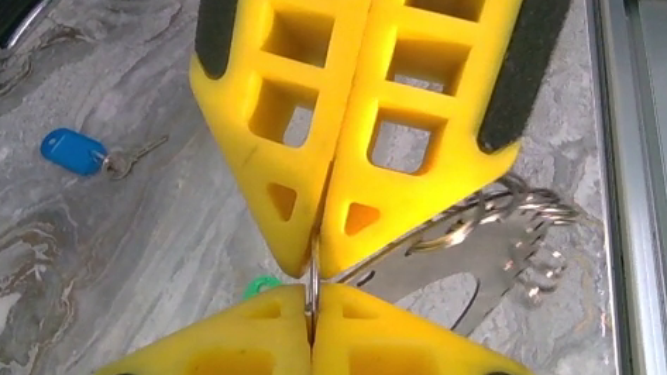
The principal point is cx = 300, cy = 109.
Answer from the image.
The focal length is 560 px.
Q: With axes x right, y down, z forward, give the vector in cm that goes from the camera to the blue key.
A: (-14.1, 2.3, 33.2)
